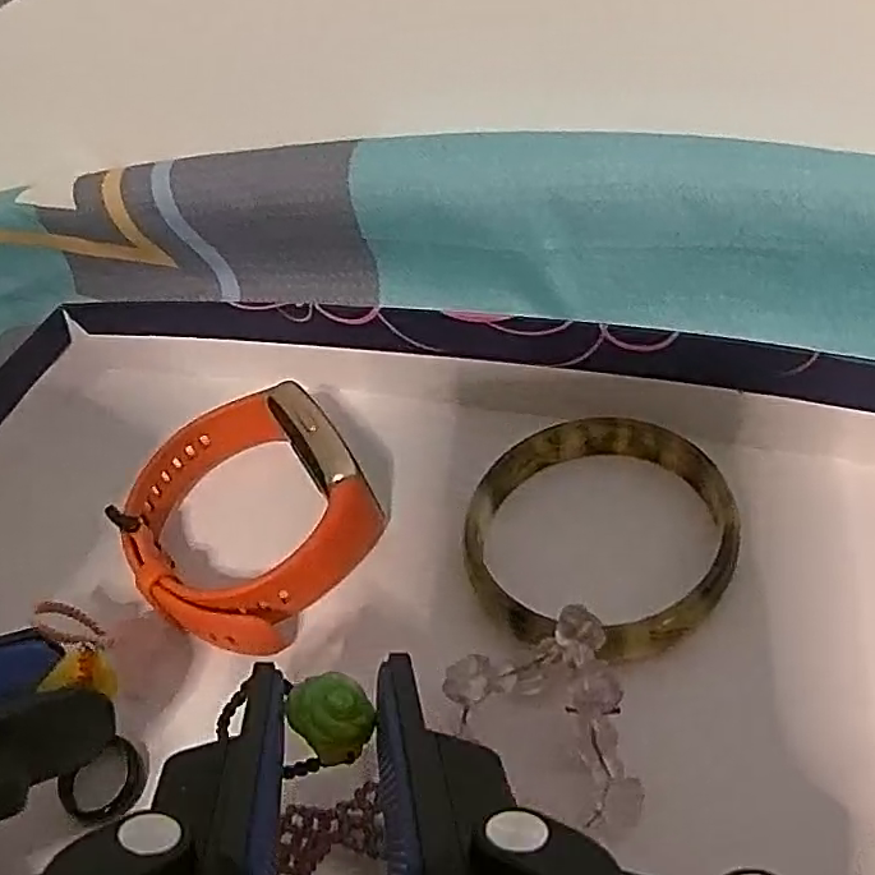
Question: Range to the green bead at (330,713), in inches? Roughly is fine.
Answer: It's roughly 5 inches from the lens.

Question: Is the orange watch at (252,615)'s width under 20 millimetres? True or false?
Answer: false

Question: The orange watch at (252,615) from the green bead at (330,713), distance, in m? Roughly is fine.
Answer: Around 0.05 metres, point to point.

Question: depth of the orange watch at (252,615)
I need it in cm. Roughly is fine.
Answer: Approximately 17 centimetres.

